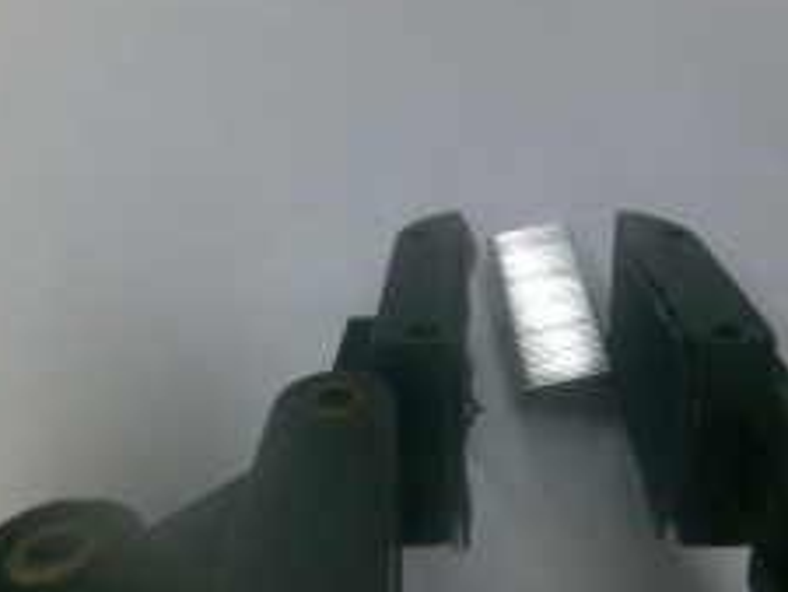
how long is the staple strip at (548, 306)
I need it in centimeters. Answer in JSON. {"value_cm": 2.1}
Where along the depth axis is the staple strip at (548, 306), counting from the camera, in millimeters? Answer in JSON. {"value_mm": 96}
